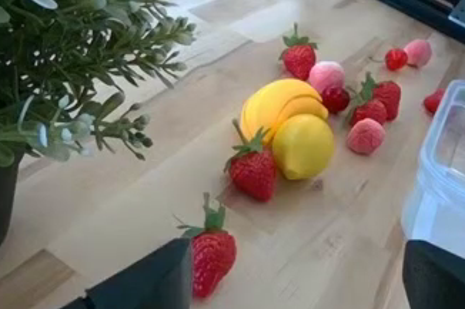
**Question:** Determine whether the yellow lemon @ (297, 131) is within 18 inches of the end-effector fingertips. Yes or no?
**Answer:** yes

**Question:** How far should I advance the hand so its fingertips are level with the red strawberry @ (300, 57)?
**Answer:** Looks like 32 centimeters.

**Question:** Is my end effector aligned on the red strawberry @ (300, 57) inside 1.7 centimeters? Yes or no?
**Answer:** no

